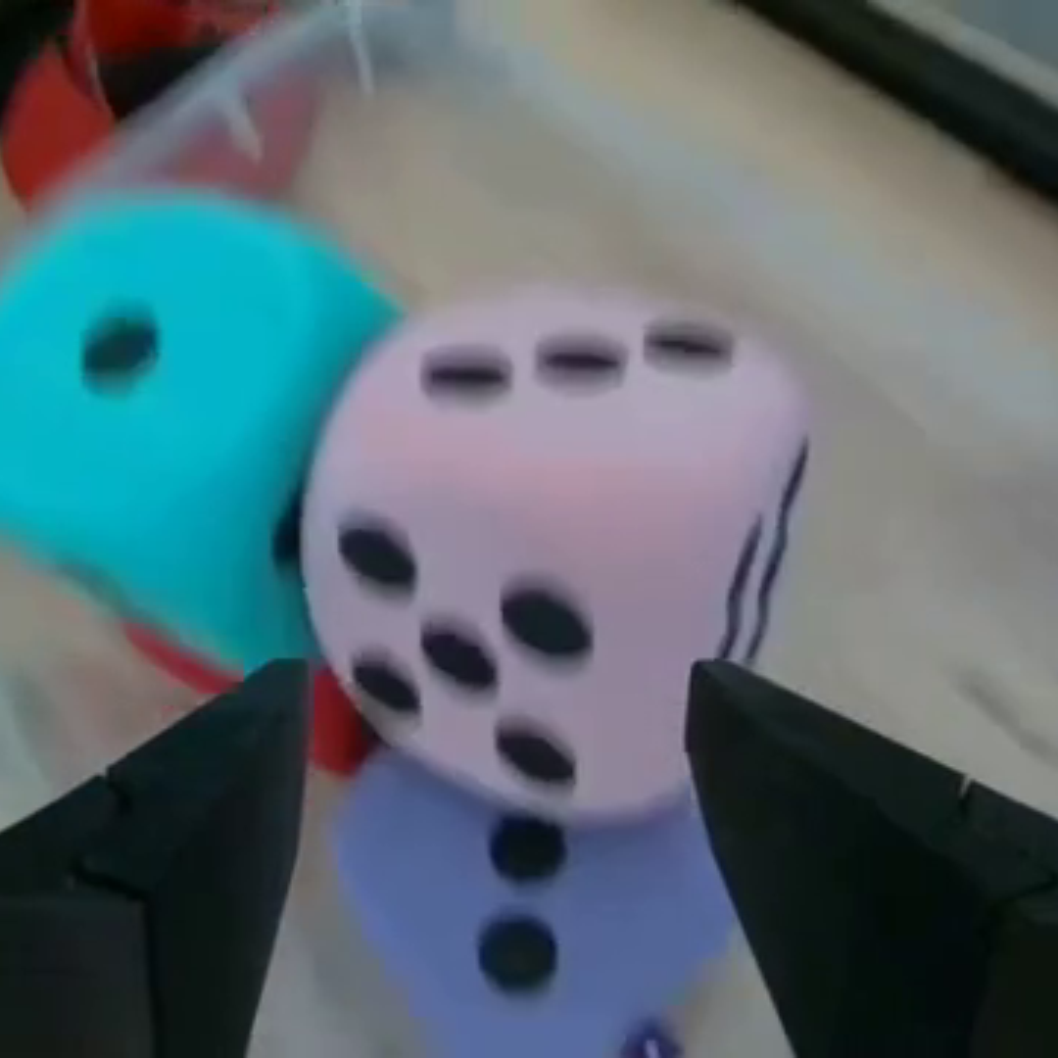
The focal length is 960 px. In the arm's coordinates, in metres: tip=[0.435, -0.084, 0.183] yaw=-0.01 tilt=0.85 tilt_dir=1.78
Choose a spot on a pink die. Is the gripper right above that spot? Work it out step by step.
Pink die: at (562, 454)
Going straight down, the gripper lands at: (569, 817)
Offset right in the picture ~ 0.008 m
Offset up in the picture ~ 0.048 m
Picture right, in the arm's axes = (cos(yaw), sin(yaw)) = (cos(-0.01), sin(-0.01)) = (1.000, -0.010)
Picture up, in the arm's axes = (-sin(yaw), cos(yaw)) = (0.010, 1.000)
Move = offset right * picture right + offset up * picture up = 0.008 * (1.000, -0.010) + 0.048 * (0.010, 1.000) = (0.008, 0.048) m
Target = tip + move = (0.435, -0.084) + (0.008, 0.048) = (0.443, -0.036) m
Distance to move = sqrt(0.008**2 + 0.048**2) = 0.049 m
Lined up (within 0.02 m)? 0.049 >= 0.02, so no
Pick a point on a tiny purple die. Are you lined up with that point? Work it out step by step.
Tiny purple die: at (548, 927)
Going straight down, the gripper lands at: (569, 817)
Offset right in the picture ~ -0.009 m
Offset up in the picture ~ -0.016 m
Picture right, in the arm's axes = (cos(yaw), sin(yaw)) = (cos(-0.01), sin(-0.01)) = (1.000, -0.010)
Picture up, in the arm's axes = (-sin(yaw), cos(yaw)) = (0.010, 1.000)
Move = offset right * picture right + offset up * picture up = -0.009 * (1.000, -0.010) + (-0.016) * (0.010, 1.000) = (-0.009, -0.016) m
Target = tip + move = (0.435, -0.084) + (-0.009, -0.016) = (0.426, -0.100) m
Distance to move = sqrt((-0.009)**2 + (-0.016)**2) = 0.018 m
Lined up (within 0.02 m)? 0.018 < 0.02, so yes
